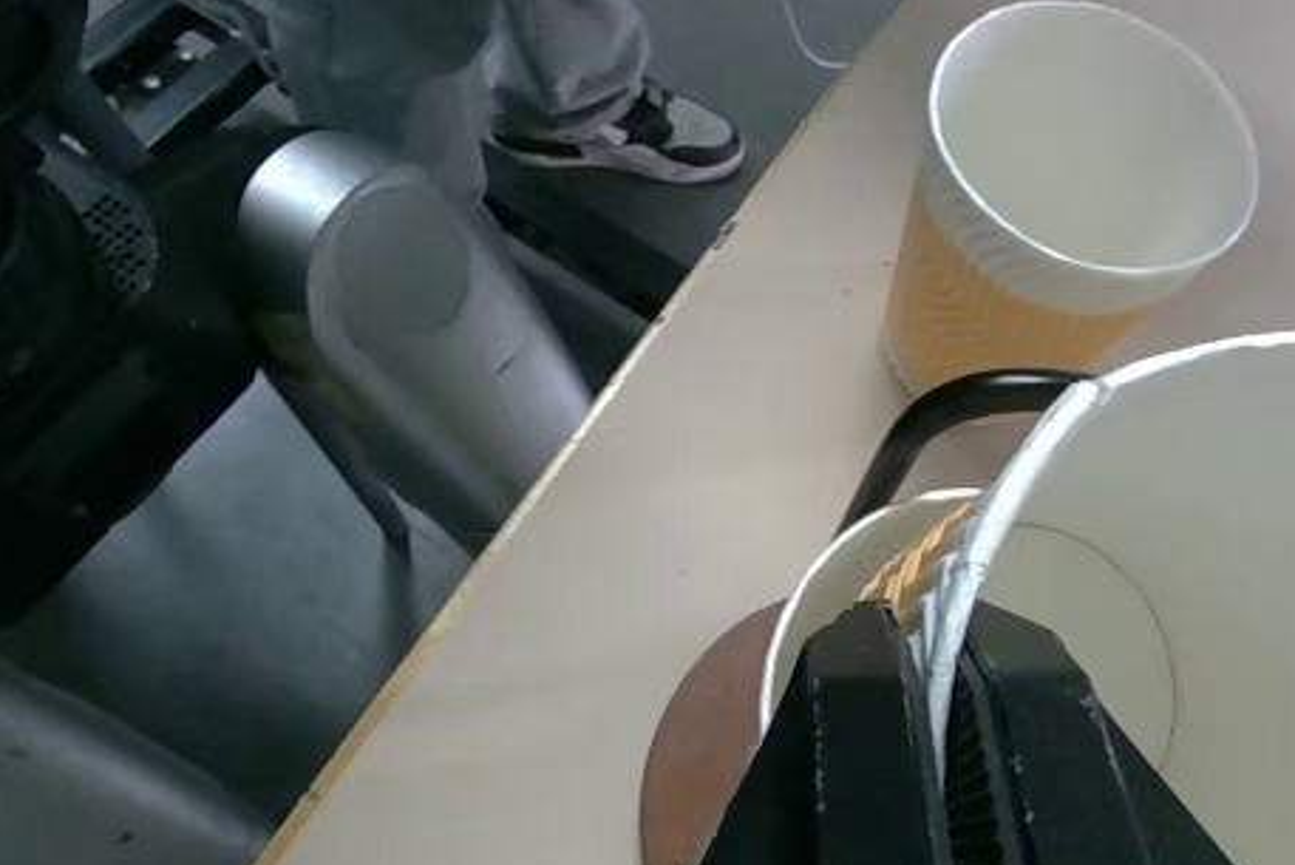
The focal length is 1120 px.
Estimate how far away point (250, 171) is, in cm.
38.0
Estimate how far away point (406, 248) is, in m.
0.395
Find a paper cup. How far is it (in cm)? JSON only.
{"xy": [1086, 163], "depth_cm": 26.1}
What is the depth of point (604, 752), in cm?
25.1
